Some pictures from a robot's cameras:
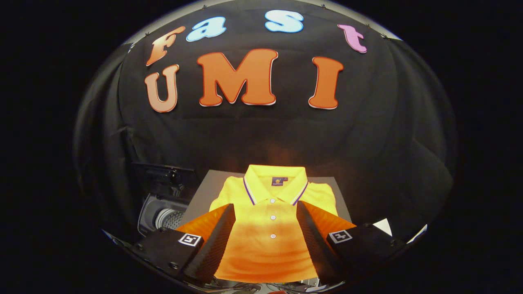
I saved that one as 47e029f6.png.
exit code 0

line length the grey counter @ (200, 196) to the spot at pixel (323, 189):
30.1 centimeters
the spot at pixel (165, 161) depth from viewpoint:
79.8 centimeters
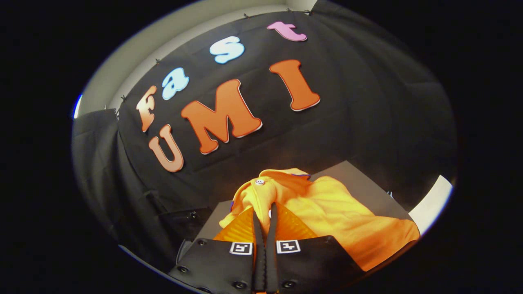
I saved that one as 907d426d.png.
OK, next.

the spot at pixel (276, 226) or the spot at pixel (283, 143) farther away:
The spot at pixel (283, 143)
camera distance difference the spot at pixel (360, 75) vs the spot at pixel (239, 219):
34.6 centimeters
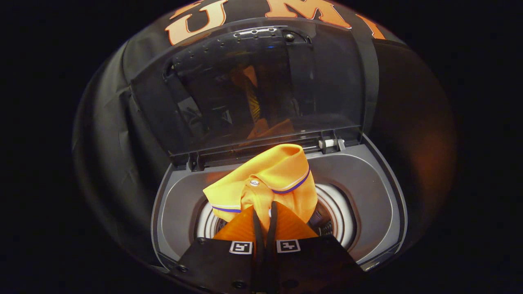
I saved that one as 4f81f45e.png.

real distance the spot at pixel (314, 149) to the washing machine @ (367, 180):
11.1 centimeters
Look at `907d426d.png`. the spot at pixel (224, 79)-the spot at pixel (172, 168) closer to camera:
The spot at pixel (224, 79)
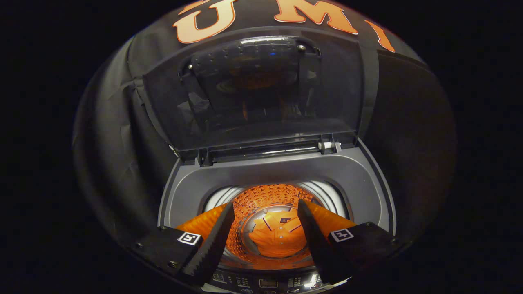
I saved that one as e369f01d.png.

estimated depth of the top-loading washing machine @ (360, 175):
19.4 centimeters
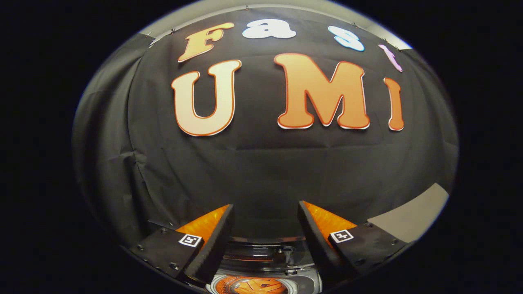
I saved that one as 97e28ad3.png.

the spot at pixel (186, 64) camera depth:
37.0 centimeters
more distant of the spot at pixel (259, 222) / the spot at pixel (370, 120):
The spot at pixel (259, 222)
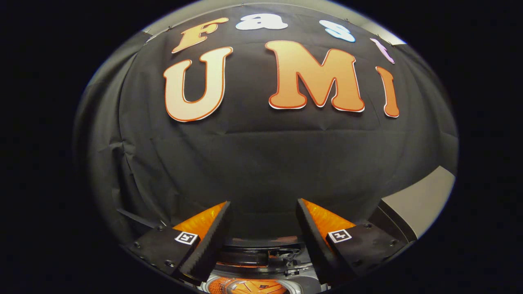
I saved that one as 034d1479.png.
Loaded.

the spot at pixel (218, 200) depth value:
50.9 centimeters
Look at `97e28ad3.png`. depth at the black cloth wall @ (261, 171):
47.5 centimeters
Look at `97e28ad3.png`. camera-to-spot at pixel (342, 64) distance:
32.2 centimeters
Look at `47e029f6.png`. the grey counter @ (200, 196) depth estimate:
28.8 centimeters
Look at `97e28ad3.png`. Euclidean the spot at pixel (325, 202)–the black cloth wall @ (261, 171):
32.2 centimeters
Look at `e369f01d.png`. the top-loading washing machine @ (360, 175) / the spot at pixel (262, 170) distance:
18.4 centimeters
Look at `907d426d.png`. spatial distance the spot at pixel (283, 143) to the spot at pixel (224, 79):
48.0 centimeters
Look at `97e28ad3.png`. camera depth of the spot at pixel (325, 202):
49.9 centimeters
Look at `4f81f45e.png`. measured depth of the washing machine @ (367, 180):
16.2 centimeters
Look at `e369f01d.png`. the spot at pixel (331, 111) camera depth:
20.1 centimeters
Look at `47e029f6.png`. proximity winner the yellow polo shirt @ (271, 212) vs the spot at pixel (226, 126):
The yellow polo shirt @ (271, 212)
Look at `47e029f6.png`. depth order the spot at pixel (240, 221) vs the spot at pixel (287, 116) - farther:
The spot at pixel (287, 116)
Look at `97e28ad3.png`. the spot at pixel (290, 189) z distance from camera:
48.8 centimeters
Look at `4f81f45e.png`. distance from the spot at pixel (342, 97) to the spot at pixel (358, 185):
16.6 centimeters
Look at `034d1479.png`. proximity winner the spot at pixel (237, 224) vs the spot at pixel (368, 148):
The spot at pixel (368, 148)
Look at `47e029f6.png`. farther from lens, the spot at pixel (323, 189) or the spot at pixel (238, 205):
The spot at pixel (323, 189)
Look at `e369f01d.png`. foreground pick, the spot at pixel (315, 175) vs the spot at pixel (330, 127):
The spot at pixel (330, 127)
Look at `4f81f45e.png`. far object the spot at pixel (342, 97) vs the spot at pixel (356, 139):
The spot at pixel (356, 139)
